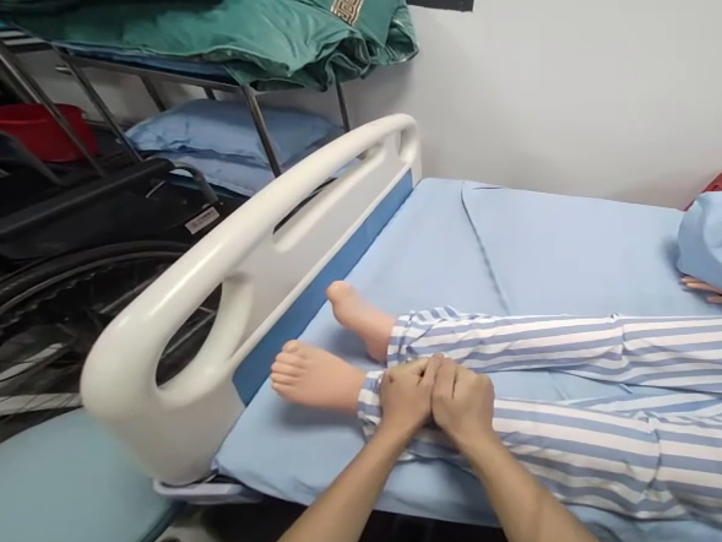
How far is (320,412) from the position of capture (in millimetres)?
552

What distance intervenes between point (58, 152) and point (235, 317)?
5.615 feet

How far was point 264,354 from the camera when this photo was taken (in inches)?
23.11

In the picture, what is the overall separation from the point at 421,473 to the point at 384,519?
1.409ft

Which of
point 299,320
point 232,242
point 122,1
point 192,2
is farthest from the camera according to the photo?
point 122,1

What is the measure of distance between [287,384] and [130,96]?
78.62 inches

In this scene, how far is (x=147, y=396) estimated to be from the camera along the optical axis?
1.417ft

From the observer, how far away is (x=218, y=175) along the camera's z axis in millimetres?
1489

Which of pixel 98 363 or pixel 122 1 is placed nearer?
pixel 98 363

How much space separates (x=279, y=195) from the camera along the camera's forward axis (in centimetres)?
51.5

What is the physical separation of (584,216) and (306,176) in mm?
718

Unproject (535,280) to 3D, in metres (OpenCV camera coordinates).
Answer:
(0.335, 0.027, 0.688)

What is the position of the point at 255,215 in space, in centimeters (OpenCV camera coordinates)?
(-11.0, -8.5, 49.2)

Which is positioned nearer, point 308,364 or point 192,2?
point 308,364

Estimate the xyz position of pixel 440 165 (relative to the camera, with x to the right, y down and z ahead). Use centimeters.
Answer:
(34.1, -60.7, 160.7)

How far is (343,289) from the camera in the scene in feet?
1.709

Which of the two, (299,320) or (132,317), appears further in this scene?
(299,320)

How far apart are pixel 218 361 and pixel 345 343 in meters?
0.171

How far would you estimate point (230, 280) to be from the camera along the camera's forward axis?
1.700 feet

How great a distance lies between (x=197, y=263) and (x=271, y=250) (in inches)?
4.03

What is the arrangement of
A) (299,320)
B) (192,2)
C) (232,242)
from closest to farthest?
(232,242), (299,320), (192,2)

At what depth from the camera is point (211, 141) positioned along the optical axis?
1391mm

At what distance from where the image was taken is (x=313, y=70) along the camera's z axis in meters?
1.013
